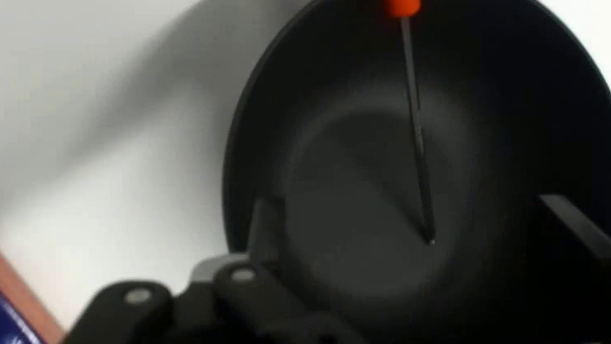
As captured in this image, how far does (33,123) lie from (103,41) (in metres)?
0.05

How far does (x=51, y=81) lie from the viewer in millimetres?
272

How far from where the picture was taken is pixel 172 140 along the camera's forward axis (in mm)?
294

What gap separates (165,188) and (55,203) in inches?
1.97

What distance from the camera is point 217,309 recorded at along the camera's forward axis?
108 mm

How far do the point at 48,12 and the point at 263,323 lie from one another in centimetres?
22.1

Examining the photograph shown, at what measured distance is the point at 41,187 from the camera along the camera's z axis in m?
0.28

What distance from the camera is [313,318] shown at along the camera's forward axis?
0.314ft

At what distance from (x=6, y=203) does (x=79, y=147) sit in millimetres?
41

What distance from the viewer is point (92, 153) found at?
283 mm

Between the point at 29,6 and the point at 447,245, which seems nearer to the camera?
the point at 29,6

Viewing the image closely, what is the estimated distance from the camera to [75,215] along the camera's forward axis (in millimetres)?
285

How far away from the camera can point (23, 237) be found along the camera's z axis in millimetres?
279

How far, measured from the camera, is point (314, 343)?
0.291ft

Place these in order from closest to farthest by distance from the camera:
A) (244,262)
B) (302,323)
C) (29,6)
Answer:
(302,323)
(244,262)
(29,6)

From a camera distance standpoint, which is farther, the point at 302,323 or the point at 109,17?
the point at 109,17

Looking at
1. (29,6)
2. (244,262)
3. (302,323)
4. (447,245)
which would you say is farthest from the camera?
(447,245)

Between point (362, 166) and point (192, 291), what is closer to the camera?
point (192, 291)

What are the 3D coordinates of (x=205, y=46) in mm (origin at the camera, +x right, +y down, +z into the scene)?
(-47, -59, 292)

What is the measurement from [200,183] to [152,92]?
4.9 centimetres

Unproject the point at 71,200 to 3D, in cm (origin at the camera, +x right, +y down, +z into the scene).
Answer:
(-10.9, 1.3, 28.3)

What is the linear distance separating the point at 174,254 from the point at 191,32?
0.11m

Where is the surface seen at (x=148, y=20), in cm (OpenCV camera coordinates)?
(-7.2, -6.9, 28.1)
